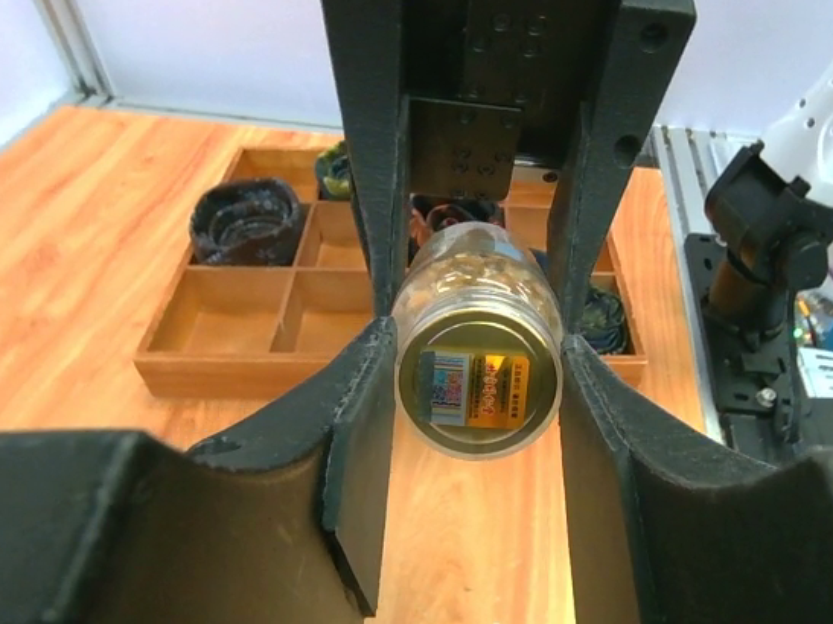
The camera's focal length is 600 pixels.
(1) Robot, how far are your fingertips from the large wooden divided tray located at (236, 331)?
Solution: 0.373 m
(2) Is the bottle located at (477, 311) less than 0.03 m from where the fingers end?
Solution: yes
